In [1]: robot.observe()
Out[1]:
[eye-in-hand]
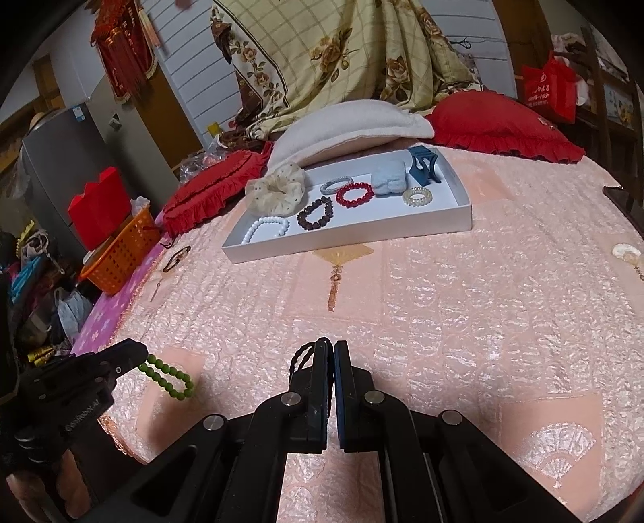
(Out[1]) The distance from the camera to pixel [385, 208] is 31.7 centimeters.
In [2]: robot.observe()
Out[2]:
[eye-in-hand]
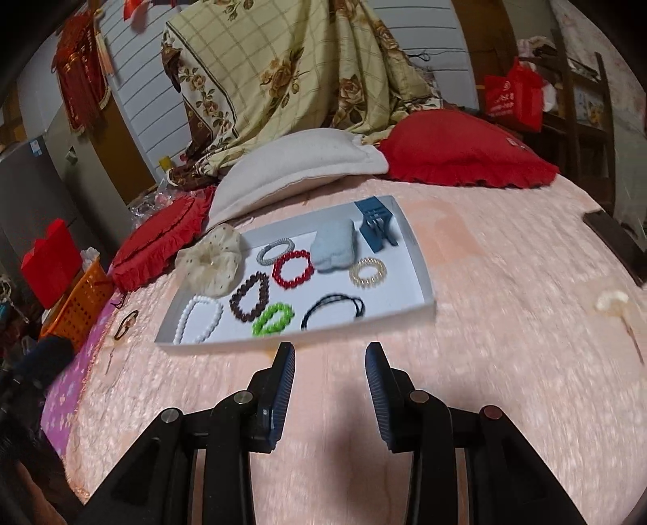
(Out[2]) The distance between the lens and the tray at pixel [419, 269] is 24.6 centimeters.
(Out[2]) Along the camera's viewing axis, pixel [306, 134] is 49.0 centimeters out.
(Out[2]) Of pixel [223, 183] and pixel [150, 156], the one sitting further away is pixel [150, 156].
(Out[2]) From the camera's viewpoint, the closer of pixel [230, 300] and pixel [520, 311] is pixel [520, 311].
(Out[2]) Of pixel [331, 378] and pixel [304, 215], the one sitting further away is pixel [304, 215].
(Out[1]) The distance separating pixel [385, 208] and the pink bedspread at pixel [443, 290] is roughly 15.7 centimeters.
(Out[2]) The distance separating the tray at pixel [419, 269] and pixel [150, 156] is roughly 149.1 centimeters.
